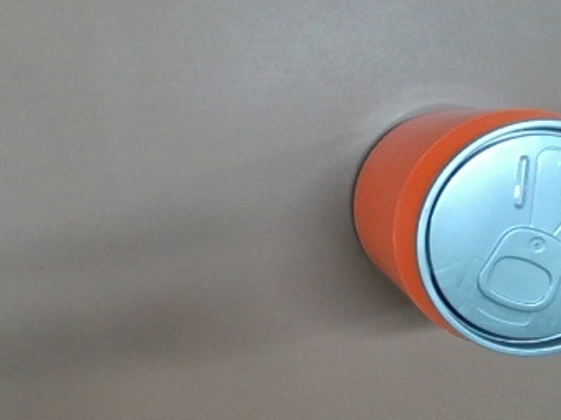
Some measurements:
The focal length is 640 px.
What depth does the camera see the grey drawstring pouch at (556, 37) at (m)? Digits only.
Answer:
Not in this picture
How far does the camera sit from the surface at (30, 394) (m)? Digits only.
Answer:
0.670
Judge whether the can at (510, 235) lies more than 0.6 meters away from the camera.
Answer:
No
